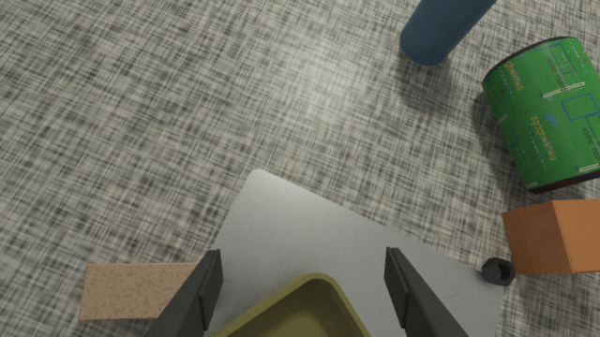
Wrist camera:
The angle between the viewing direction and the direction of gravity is 19°.
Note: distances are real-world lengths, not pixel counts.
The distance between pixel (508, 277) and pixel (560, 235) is 5.1 centimeters.
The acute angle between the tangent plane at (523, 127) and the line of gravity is 8°.
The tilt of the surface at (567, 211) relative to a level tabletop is 0°.
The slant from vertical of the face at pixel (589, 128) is 66°.
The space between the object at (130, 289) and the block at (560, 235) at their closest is 23.6 centimeters.
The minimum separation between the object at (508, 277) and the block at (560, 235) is 0.8 centimeters.
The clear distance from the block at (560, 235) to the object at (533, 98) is 1.0 centimeters.
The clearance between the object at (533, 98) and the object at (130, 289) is 25.0 centimeters.
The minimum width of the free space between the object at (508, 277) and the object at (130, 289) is 20.7 centimeters.
